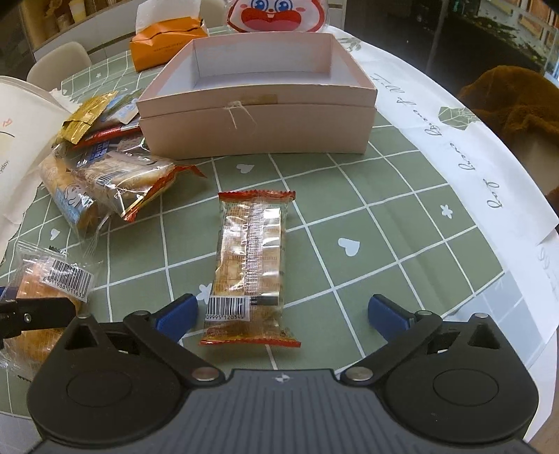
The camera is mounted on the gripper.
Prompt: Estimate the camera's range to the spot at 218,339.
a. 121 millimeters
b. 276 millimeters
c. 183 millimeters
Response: a

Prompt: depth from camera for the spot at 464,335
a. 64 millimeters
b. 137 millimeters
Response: a

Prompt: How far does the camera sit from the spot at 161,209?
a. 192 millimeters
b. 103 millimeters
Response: a

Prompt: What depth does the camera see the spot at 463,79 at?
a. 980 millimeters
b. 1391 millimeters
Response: b

